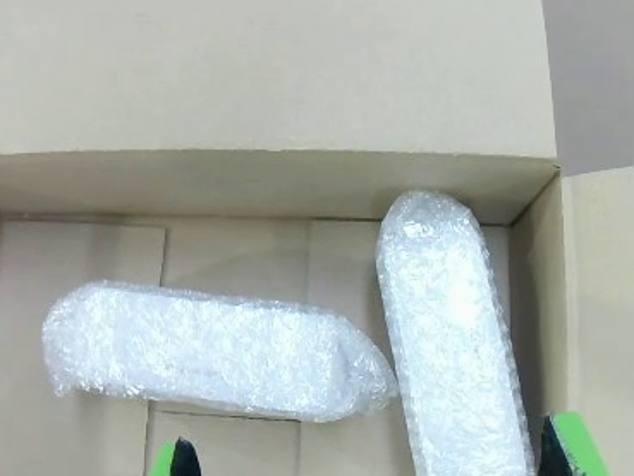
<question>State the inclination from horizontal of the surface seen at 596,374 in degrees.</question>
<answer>33°</answer>
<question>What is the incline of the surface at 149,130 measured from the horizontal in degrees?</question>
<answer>4°</answer>
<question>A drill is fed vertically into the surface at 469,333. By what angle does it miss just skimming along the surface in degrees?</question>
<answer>87°</answer>
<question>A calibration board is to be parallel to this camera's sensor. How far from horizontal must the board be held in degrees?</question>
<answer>14°</answer>
